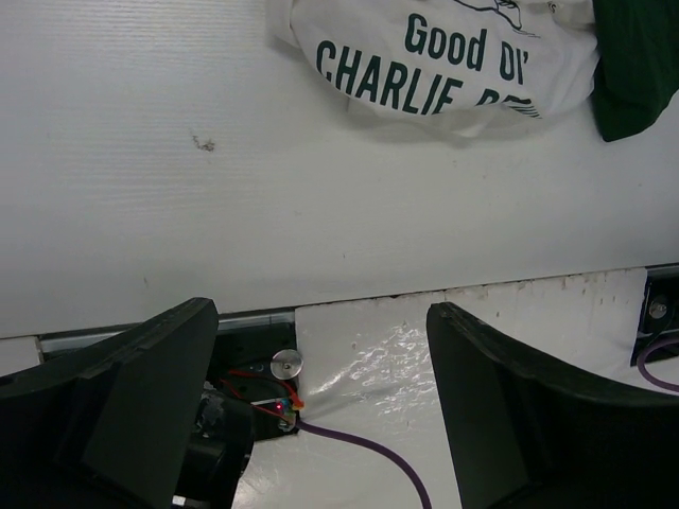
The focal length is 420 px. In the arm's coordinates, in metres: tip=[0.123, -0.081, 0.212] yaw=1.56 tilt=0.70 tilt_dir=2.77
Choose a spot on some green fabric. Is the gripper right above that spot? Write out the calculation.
Green fabric: at (638, 31)
Where the gripper would land: (257, 224)
Gap right in the image ≈ 0.308 m
Gap up in the image ≈ 0.155 m
Image right, in the arm's axes = (cos(yaw), sin(yaw)) = (cos(1.56), sin(1.56)) = (0.011, 1.000)
Image up, in the arm's axes = (-sin(yaw), cos(yaw)) = (-1.000, 0.011)
Move = gap right × image right + gap up × image up = 0.308 × (0.011, 1.000) + 0.155 × (-1.000, 0.011) = (-0.152, 0.310) m
Goal = tip + move = (0.123, -0.081) + (-0.152, 0.310) = (-0.029, 0.229) m
Length of the move = √((-0.152)² + 0.310²) = 0.345 m
Lined up (within 0.02 m)? 0.345 ≥ 0.02, so no
